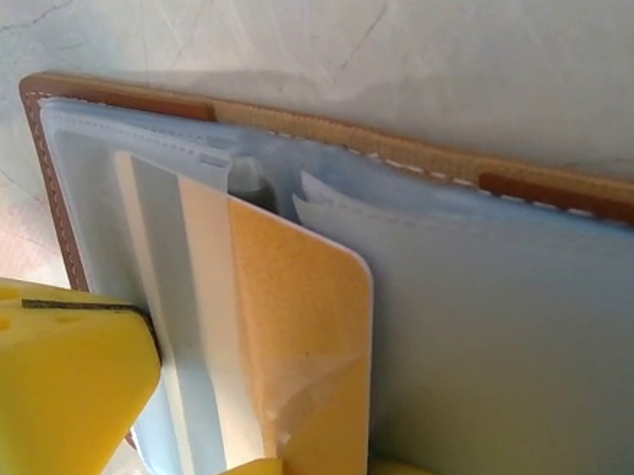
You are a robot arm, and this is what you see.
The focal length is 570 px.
How far off is the spot at 354,439 from whoever took this picture (centimeters)? Number only.

7.7

Please estimate how far the spot at 305,46 lies from the spot at 403,461. In centimeters, please. Number only.

5.8

How far does the camera sit from the spot at 188,342 (centimeters)? Number only.

10.3

From this vantage point, how far off is the spot at 446,471 (centimeters)? Number only.

7.6

